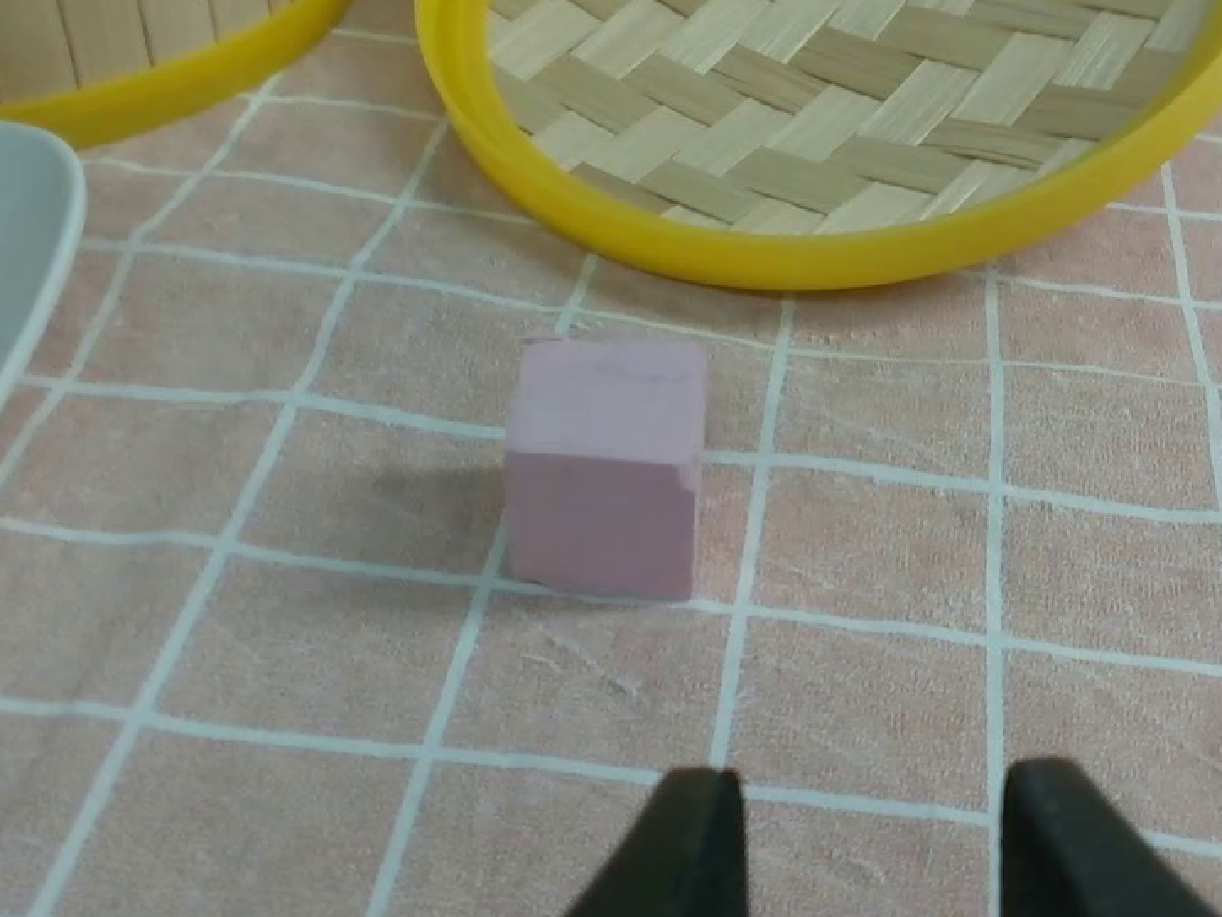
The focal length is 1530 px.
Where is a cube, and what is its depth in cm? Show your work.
Location: (608, 414)
Endpoints: (595, 595), (611, 341)
Apparent size = √((611 − 595)² + (595 − 341)²) = 255 px
Actual size ≈ 4.7 cm
Depth = focal length × actual size ÷ apparent size = 1530 × 4.7 ÷ 255 = 28.2 cm
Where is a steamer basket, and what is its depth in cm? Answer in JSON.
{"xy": [817, 63], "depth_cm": 40.9}
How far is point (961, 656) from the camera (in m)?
0.281
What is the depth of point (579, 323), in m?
0.343
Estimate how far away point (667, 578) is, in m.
0.280
